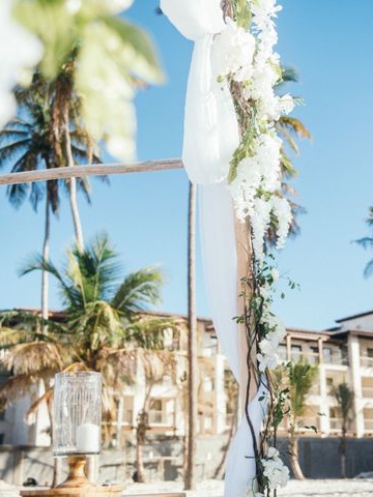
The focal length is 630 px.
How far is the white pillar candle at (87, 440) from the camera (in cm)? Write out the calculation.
Opposite edges: (87, 422), (87, 453)
Real size ≈ 16.6 cm
Apparent size = 453 - 422 = 31 px
Distance = focal length * real size / apparent size = 630 * 16.6 / 31 = 337.4 cm
